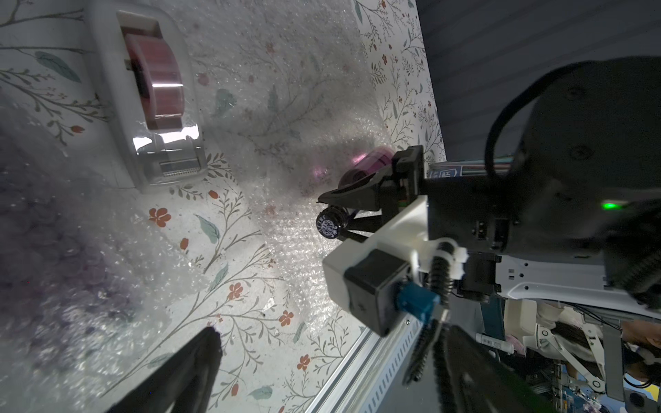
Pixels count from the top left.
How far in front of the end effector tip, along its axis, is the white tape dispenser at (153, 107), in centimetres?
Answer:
10.7
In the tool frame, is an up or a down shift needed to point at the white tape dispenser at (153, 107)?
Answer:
up
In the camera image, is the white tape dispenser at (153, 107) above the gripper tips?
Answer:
yes
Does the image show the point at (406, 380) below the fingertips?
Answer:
yes
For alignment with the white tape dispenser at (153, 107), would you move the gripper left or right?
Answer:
left
